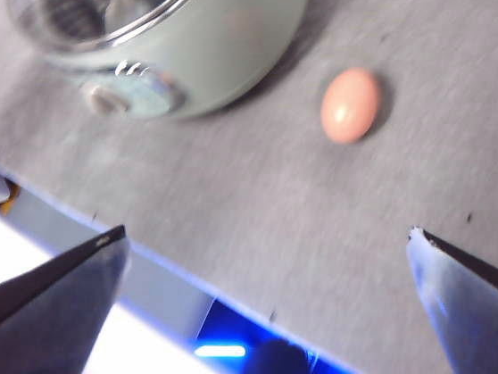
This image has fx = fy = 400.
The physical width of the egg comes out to 4.5 cm.
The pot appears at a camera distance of 28.8 cm.
